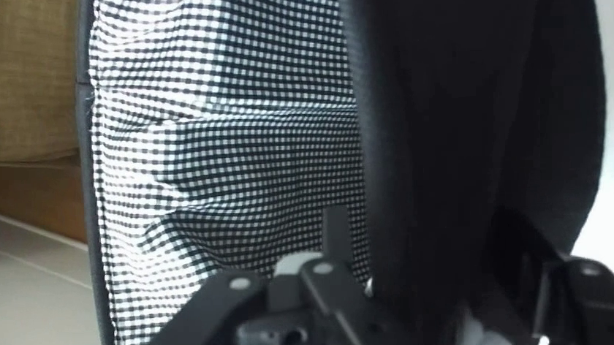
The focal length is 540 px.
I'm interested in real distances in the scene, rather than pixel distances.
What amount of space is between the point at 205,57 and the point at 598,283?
4.89 inches

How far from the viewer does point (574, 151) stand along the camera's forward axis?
0.190 meters

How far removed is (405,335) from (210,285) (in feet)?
0.148

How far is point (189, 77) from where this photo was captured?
0.555ft

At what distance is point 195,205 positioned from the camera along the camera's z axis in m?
0.175

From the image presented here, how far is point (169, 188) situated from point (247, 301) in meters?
0.073

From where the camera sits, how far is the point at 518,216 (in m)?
0.154

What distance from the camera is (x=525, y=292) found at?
141mm

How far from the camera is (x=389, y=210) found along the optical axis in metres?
0.129

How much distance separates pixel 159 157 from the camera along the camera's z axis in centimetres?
17.2

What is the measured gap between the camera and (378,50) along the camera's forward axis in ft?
0.410

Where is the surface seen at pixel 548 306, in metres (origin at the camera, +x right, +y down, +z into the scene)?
(0.059, 0.033, 0.129)

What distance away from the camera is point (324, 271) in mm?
123

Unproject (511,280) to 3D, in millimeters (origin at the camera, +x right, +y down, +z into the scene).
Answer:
(59, 31, 152)

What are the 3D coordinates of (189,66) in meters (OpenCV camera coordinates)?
(-0.036, -0.033, 0.168)
